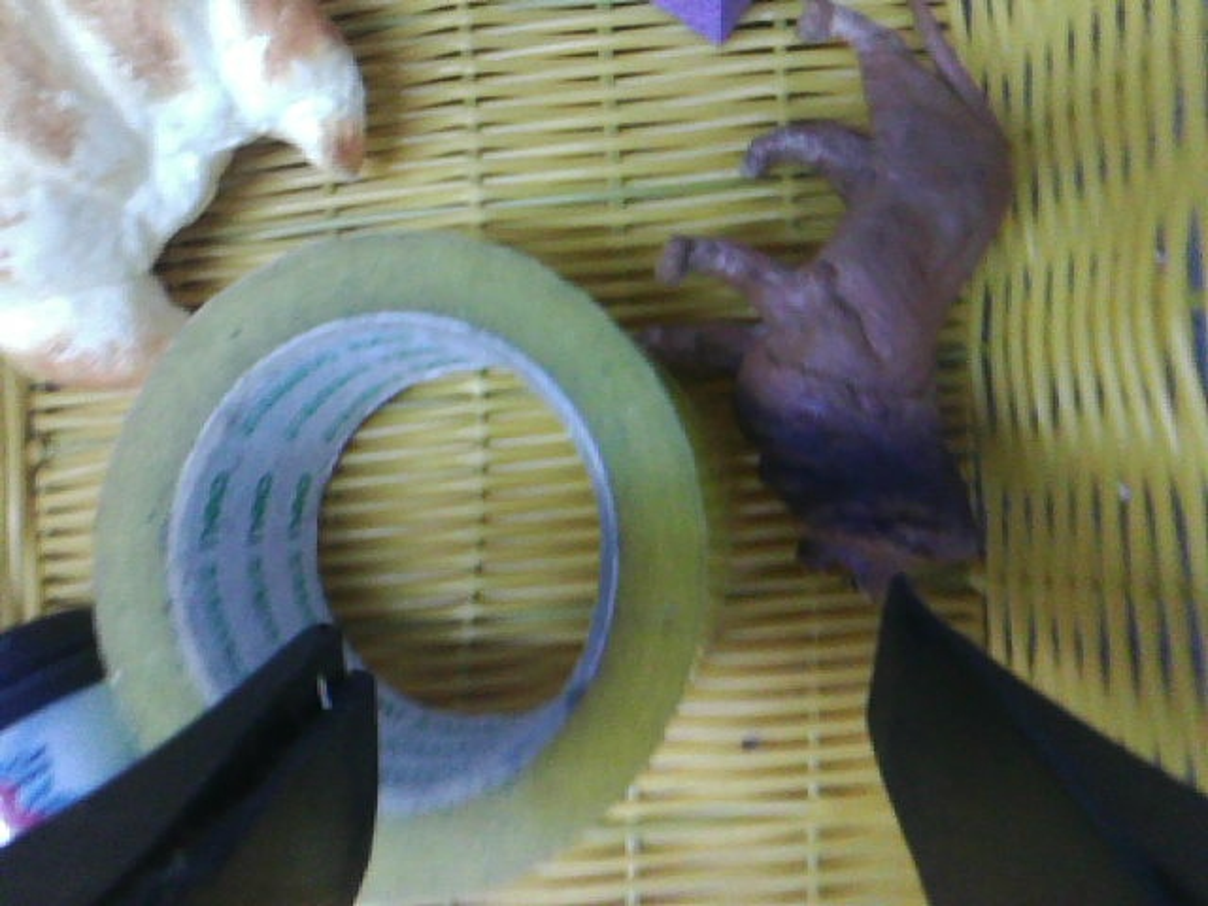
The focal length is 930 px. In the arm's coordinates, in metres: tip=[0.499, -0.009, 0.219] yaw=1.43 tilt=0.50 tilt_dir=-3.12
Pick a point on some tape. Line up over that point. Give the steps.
Tape: pixel (246, 416)
Where the gripper would land: (639, 656)
Gap right in the picture ≈ -0.071 m
Gap up in the picture ≈ 0.043 m
Picture right, in the arm's axes = (cos(yaw), sin(yaw)) = (cos(1.43), sin(1.43)) = (0.140, 0.990)
Picture up, in the arm's axes = (-sin(yaw), cos(yaw)) = (-0.990, 0.140)
Move = gap right · picture right + gap up · picture up = -0.071 · (0.140, 0.990) + 0.043 · (-0.990, 0.140) = (-0.053, -0.064) m
Target = tip + move = (0.499, -0.009) + (-0.053, -0.064) = (0.446, -0.073) m
Distance to move = √((-0.053)² + (-0.064)²) = 0.083 m
Already lined up (within 0.02 m)? 0.083 ≥ 0.02, so no
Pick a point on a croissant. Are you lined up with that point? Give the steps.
Croissant: pixel (133, 99)
Where the gripper would land: (639, 656)
Gap right in the picture ≈ -0.095 m
Gap up in the picture ≈ 0.105 m
Picture right, in the arm's axes = (cos(yaw), sin(yaw)) = (cos(1.43), sin(1.43)) = (0.140, 0.990)
Picture up, in the arm's axes = (-sin(yaw), cos(yaw)) = (-0.990, 0.140)
Move = gap right · picture right + gap up · picture up = -0.095 · (0.140, 0.990) + 0.105 · (-0.990, 0.140) = (-0.117, -0.079) m
Target = tip + move = (0.499, -0.009) + (-0.117, -0.079) = (0.382, -0.088) m
Distance to move = √((-0.117)² + (-0.079)²) = 0.141 m
Lined up (within 0.02 m)? 0.141 ≥ 0.02, so no
